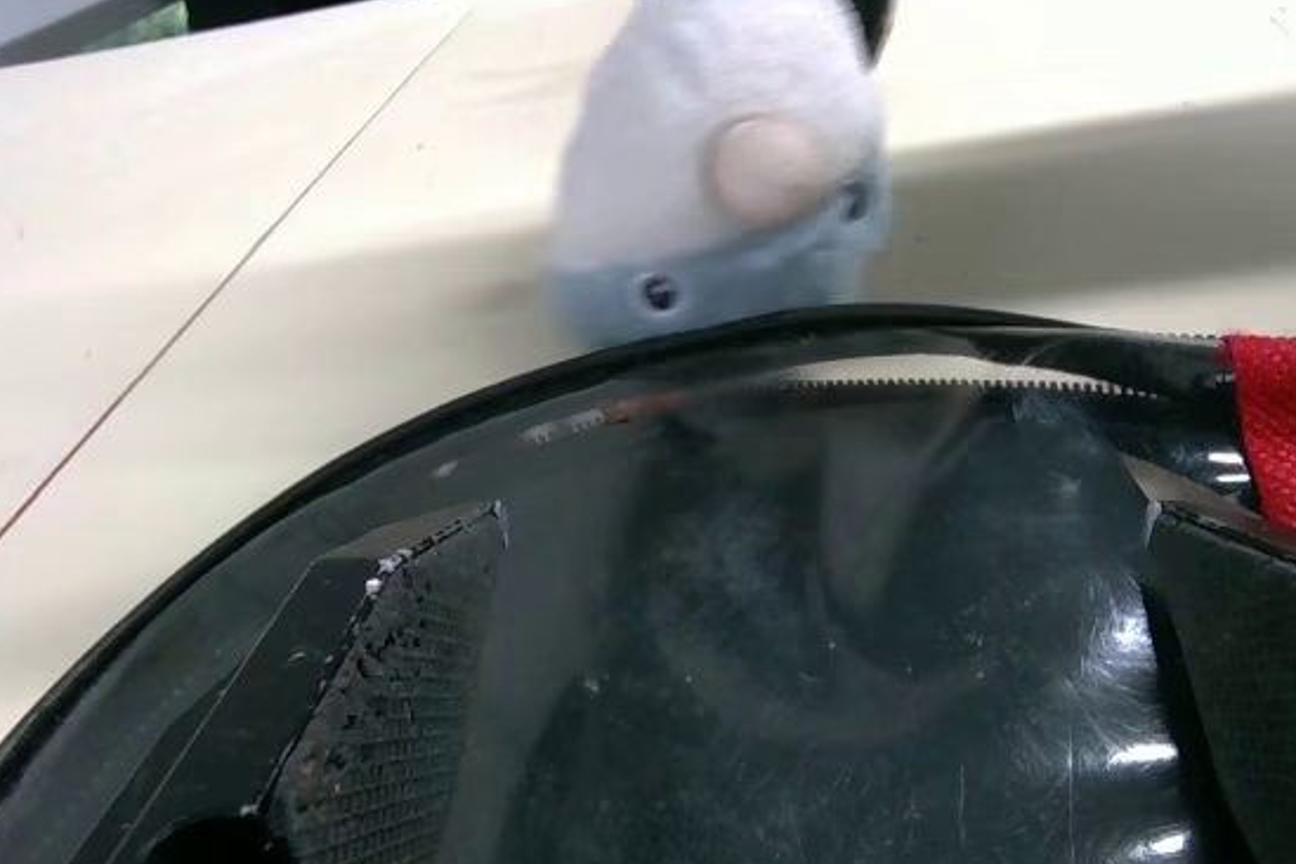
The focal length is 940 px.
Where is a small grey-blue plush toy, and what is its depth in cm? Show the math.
Position in the image: (723, 190)
Opposite edges: (565, 157), (878, 98)
Size in the image = √((878 − 565)² + (157 − 98)²) = 319 px
True size ≈ 5.1 cm
Depth = focal length × true size ÷ size in the image = 940 × 5.1 ÷ 319 = 15.0 cm
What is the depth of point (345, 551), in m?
0.081
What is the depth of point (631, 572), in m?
0.128
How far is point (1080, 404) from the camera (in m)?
0.128
